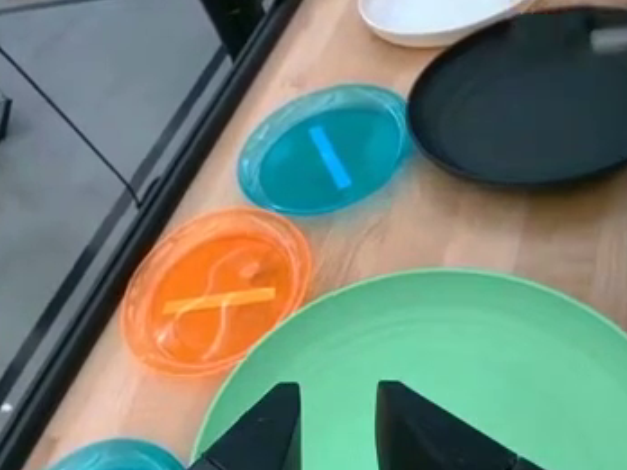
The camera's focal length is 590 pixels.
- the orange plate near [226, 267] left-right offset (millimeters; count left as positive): 56
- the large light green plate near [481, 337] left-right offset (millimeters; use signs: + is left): -109
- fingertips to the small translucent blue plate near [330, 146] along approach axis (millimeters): 443
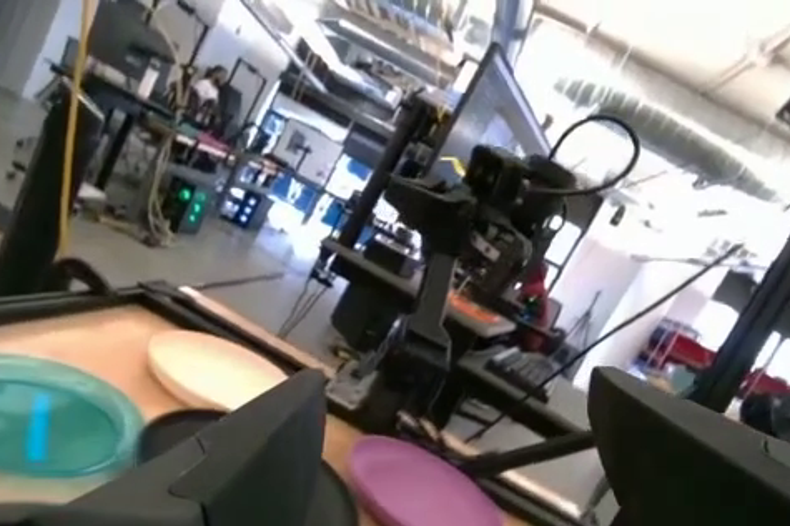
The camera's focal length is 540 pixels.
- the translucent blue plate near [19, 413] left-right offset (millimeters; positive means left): 314
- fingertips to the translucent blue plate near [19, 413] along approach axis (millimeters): 266
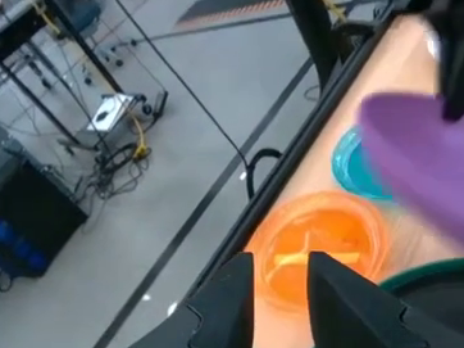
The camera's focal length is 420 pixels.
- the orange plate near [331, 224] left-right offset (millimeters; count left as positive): -90
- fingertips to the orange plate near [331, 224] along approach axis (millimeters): 340
